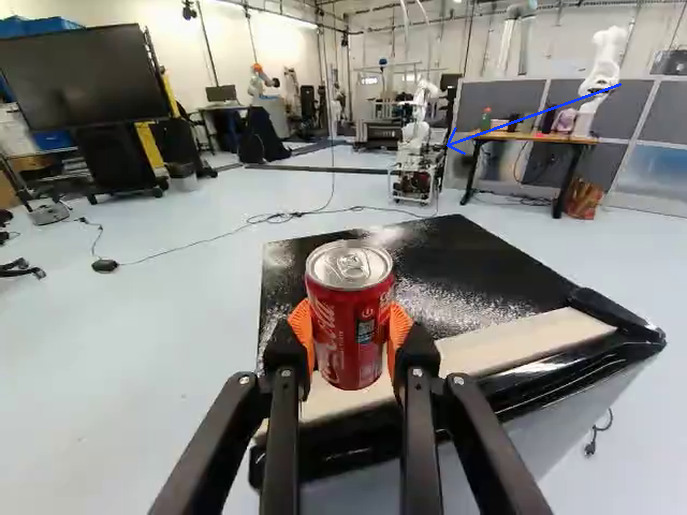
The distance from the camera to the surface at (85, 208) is 3.28 m.
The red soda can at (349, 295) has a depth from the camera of 0.15 m.
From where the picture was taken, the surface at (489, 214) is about 2.67 m away.
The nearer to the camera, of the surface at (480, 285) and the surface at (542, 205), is the surface at (480, 285).
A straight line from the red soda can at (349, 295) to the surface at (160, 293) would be 2.02 m long.
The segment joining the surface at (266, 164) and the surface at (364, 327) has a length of 5.68 m.
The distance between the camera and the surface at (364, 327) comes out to 0.17 m.
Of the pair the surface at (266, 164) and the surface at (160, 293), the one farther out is the surface at (266, 164).
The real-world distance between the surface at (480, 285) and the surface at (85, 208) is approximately 4.76 m.
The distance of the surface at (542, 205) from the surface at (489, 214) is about 0.76 m.
